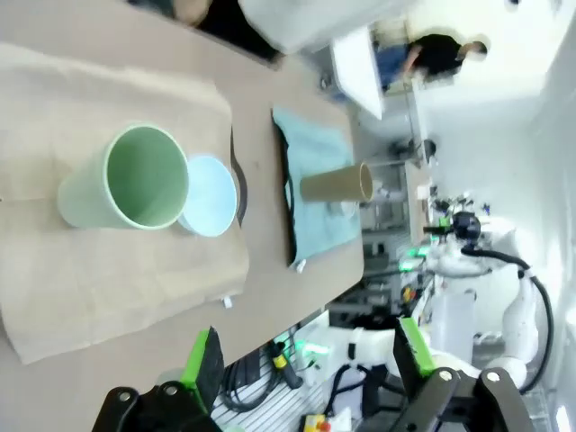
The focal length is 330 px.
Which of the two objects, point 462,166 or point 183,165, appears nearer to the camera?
point 183,165

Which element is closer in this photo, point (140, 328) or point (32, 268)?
point (32, 268)

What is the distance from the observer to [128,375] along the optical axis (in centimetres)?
36.7

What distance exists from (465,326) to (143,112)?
8.072 ft

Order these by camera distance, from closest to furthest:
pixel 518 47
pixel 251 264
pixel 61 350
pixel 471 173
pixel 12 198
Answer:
pixel 12 198, pixel 61 350, pixel 251 264, pixel 518 47, pixel 471 173

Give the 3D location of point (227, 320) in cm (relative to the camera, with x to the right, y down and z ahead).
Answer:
(-10.4, 17.4, 54.4)

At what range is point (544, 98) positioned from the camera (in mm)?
3038

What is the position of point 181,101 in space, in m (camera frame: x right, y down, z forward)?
(-0.161, -0.181, 0.457)

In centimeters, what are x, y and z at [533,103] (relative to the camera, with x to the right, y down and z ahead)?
(318.4, -151.1, 318.1)

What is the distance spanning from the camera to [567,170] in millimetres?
2945

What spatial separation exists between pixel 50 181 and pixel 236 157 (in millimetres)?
346

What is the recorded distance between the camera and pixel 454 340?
6.739 ft

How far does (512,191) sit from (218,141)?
4608 mm

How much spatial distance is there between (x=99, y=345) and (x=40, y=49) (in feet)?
1.228

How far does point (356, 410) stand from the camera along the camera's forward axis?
7.185 feet

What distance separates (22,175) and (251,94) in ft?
1.557

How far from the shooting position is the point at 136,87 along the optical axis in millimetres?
385

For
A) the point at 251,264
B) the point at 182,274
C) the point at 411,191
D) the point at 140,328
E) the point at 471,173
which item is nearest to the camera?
the point at 140,328

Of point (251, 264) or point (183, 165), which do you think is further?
point (251, 264)

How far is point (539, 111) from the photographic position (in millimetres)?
3197

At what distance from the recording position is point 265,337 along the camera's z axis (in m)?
0.630

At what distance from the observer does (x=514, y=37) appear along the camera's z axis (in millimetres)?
2757

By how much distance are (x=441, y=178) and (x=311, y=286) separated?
13.716 feet
